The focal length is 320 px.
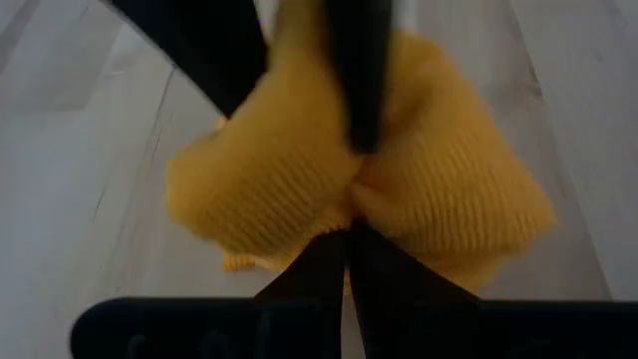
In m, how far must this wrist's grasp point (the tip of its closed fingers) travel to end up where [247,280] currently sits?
0.042

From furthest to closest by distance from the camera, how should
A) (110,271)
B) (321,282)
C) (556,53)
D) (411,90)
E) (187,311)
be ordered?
(556,53), (110,271), (411,90), (321,282), (187,311)

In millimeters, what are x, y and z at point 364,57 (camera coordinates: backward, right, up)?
(-67, 9, 26)

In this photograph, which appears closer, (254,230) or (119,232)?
(254,230)

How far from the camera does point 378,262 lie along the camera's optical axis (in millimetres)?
74

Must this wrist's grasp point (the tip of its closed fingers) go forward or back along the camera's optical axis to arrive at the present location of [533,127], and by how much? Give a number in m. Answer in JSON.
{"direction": "forward", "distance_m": 0.023}

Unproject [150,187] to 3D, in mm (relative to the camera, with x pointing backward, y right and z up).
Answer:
(-142, -76, -2)

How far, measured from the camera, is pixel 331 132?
0.247 feet

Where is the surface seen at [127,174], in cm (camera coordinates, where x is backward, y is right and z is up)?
(-14.7, -8.9, 0.4)

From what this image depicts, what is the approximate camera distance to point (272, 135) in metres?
0.070

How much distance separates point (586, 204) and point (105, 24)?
27.2cm

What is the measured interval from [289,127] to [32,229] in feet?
0.464

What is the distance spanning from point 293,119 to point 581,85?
0.461 feet

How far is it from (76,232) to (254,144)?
116 mm

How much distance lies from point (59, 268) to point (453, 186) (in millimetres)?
151

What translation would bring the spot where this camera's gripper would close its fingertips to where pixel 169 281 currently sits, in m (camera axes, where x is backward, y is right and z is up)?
(-0.012, -0.067, -0.018)

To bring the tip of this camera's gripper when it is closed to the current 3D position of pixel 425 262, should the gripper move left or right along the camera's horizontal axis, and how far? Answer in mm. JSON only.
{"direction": "right", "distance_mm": 20}

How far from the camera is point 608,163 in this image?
0.400 feet

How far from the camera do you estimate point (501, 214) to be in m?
0.081

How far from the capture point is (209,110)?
0.159 metres

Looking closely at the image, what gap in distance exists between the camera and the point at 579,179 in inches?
4.74

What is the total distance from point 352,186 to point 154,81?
0.139 meters

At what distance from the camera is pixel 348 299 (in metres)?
0.112

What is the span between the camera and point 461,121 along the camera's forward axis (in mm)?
85

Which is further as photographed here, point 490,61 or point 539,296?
point 490,61

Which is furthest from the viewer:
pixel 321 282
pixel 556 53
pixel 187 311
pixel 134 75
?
pixel 134 75
